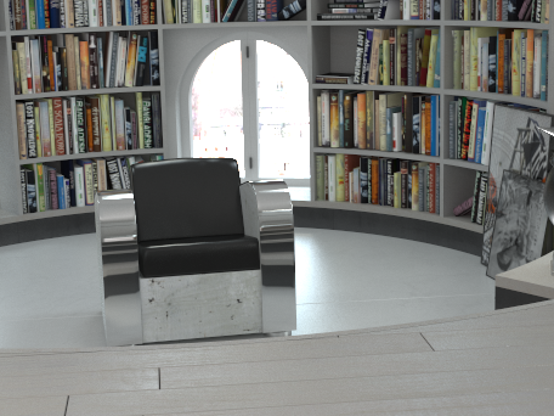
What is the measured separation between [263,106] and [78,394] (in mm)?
29272

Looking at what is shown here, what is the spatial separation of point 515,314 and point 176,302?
2.13 metres

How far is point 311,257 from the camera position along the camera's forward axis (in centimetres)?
604

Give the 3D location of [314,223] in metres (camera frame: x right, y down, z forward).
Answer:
(0.23, 0.09, 6.73)

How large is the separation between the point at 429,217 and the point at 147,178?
1.97 metres

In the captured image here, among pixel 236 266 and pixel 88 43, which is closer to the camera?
pixel 236 266

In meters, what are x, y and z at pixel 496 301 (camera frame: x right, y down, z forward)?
(0.74, 0.32, 3.69)

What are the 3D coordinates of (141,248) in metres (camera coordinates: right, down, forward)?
(-0.57, 0.17, 4.54)

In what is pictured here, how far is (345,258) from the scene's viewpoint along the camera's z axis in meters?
6.00

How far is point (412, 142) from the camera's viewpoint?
631 cm

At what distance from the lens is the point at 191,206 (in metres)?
4.95

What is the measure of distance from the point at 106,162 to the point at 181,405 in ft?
15.6

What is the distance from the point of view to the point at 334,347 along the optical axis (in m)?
2.47

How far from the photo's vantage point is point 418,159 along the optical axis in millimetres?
6242

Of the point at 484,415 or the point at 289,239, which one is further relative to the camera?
the point at 289,239

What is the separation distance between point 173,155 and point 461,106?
2.06 meters

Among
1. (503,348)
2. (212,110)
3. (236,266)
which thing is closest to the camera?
(503,348)

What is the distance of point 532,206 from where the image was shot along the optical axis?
5.21 metres

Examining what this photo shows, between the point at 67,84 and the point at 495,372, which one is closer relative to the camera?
the point at 495,372

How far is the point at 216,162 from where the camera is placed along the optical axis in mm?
5065

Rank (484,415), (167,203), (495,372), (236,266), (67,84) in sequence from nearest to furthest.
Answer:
(484,415)
(495,372)
(236,266)
(167,203)
(67,84)

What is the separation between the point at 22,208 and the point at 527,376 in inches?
186

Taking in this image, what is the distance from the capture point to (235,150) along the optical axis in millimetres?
31181
